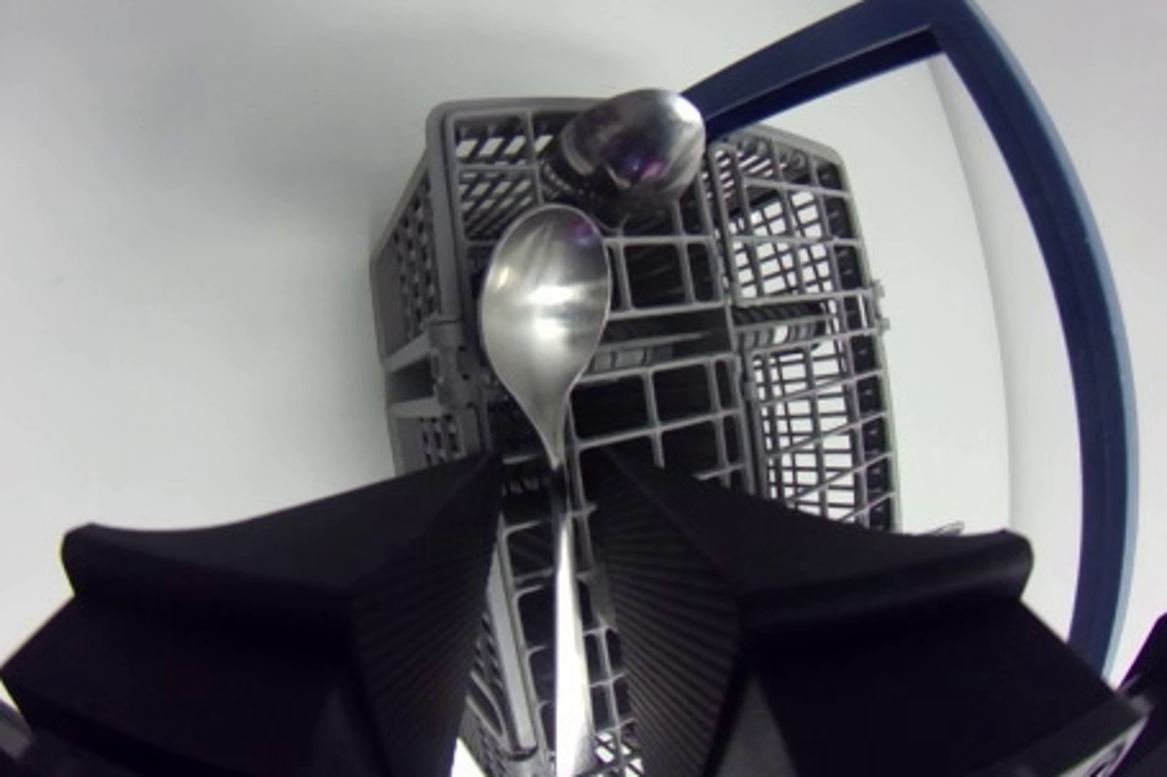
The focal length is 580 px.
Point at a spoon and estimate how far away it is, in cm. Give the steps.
Location: (547, 265)
Edges: (479, 314), (595, 349)
Size in the image = √((595 - 479)² + (349 - 314)²) = 121 px
Actual size ≈ 2.4 cm
Distance = focal length · actual size / size in the image = 580 · 2.4 / 121 = 11.5 cm
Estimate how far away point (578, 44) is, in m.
0.295
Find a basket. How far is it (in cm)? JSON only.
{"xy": [729, 388], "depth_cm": 14.4}
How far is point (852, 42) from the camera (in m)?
0.098
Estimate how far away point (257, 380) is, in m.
0.202
